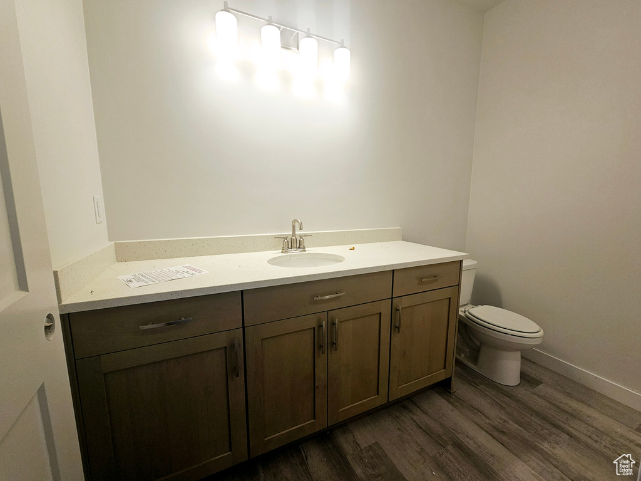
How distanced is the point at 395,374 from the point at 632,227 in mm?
1598

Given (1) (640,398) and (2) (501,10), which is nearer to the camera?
(1) (640,398)

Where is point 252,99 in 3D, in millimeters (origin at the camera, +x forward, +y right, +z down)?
(1564, -383, -796)

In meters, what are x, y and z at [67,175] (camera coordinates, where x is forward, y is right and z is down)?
(1.01, -0.92, -0.24)

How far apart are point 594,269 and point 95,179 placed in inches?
111

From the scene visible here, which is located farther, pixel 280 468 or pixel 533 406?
pixel 533 406

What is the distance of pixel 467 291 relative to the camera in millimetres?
2135

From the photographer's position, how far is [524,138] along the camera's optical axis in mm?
2068

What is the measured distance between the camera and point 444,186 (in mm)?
2322

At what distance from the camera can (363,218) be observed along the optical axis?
200 cm

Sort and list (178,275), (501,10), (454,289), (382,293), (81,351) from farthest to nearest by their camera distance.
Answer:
(501,10)
(454,289)
(382,293)
(178,275)
(81,351)

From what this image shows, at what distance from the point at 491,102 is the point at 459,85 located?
29 centimetres

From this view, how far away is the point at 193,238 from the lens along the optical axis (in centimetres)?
150

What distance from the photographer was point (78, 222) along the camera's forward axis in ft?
3.49

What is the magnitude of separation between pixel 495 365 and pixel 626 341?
28.2 inches

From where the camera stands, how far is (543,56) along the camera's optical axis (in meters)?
1.92

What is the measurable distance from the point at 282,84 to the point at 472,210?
75.0 inches

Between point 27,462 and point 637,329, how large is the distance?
2.58 metres

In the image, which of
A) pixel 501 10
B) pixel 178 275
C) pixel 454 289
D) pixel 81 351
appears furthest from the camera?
pixel 501 10

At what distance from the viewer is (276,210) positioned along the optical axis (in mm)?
1701

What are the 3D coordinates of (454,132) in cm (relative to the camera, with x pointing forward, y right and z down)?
(230, 111, -89)

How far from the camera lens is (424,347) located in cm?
160

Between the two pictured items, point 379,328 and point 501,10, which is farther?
point 501,10
